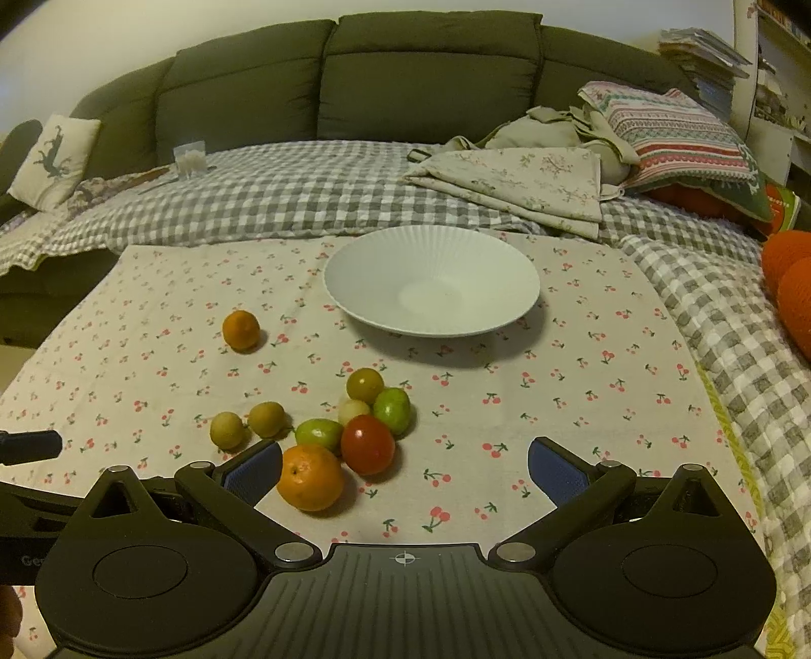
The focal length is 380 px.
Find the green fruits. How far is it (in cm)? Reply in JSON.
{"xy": [392, 409], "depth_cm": 25.8}
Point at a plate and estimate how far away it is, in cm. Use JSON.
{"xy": [355, 264], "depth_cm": 39.8}
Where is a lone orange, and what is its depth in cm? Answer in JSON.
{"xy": [241, 330], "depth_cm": 32.5}
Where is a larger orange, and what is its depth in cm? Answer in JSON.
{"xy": [309, 478], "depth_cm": 20.5}
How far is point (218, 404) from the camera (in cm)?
28.5
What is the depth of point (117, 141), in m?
0.866
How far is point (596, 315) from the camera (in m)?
0.361
